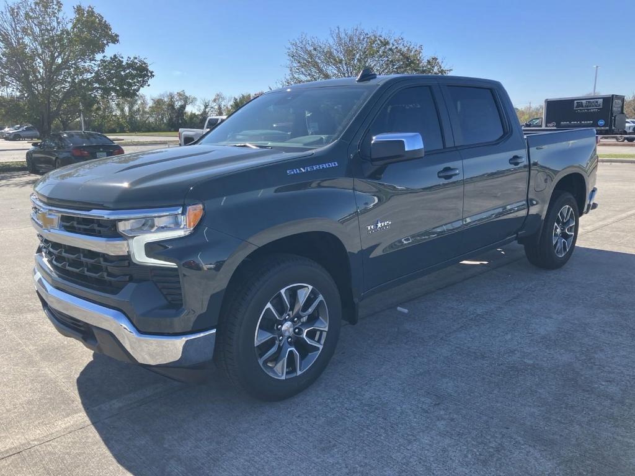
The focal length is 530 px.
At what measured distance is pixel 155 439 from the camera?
2.89 m

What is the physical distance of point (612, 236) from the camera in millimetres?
7340

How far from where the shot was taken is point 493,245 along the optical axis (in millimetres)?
4871

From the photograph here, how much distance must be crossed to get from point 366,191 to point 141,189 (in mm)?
1457

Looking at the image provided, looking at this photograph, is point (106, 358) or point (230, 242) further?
point (106, 358)

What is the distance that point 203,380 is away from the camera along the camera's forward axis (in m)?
2.94

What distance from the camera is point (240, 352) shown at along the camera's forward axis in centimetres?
290

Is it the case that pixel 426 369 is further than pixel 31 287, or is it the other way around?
pixel 31 287

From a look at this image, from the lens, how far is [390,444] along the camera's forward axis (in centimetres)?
277

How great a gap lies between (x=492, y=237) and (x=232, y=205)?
9.33 feet

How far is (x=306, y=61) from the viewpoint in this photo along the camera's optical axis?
26750mm

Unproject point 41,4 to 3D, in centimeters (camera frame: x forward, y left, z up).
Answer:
(2027, 1059, 899)

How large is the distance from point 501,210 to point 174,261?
3.20 metres

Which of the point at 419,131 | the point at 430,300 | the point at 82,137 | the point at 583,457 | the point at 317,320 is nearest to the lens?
the point at 583,457

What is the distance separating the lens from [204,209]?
271 cm

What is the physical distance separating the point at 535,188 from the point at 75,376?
14.2 feet

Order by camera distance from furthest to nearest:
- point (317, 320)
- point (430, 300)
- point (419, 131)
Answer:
point (430, 300), point (419, 131), point (317, 320)

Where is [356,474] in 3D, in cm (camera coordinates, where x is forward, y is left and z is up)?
(255, -19, -114)

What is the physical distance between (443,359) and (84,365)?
2.55 m

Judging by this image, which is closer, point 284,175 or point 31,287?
point 284,175

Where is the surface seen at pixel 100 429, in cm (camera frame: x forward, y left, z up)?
(299, 123, -109)

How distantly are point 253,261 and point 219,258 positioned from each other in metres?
0.36

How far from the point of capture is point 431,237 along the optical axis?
160 inches
